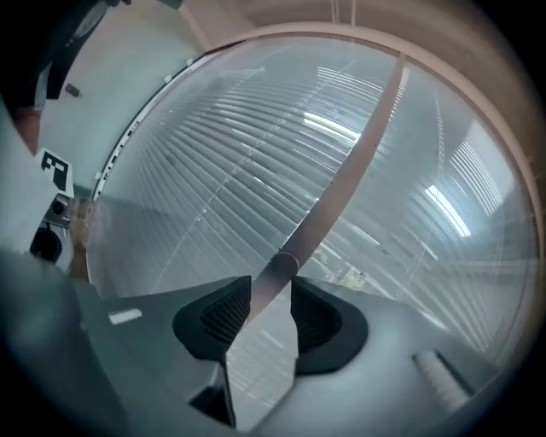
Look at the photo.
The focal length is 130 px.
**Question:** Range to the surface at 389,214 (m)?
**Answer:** Estimated at 0.142 metres.

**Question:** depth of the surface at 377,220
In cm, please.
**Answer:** 14.4 centimetres from the camera.

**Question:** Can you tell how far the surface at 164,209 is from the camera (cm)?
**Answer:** I'd say 25.7 centimetres.

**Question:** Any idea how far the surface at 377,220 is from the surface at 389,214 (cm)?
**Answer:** Best guess: 2.3 centimetres.

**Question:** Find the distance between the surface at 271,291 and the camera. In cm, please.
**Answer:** It's about 14.4 centimetres away.

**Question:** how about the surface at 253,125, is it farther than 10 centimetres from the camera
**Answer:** yes

